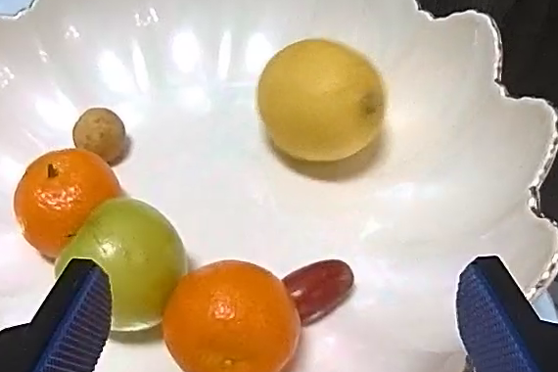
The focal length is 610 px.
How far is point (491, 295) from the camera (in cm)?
10.1
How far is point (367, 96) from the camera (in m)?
0.247
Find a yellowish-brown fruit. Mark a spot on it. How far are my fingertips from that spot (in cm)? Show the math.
Where the fingertips would meet: pixel (288, 272), depth ≈ 12.9 cm
Yellowish-brown fruit: pixel (320, 91), depth ≈ 24.4 cm
Ahead = object depth - fingertip depth = 24.4 - 12.9 = 11.5 cm
Right of the fingertips ≈ 1.4 cm
Down from the fingertips ≈ -4.2 cm
Distance = √(ahead² + right² + down²) = √(11.5² + 1.4² + (-4.2)²) = 12.3 cm
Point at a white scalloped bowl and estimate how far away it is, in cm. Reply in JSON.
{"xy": [167, 43], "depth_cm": 31.9}
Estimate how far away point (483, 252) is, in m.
0.202
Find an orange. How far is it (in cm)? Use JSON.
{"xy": [233, 326], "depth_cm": 17.6}
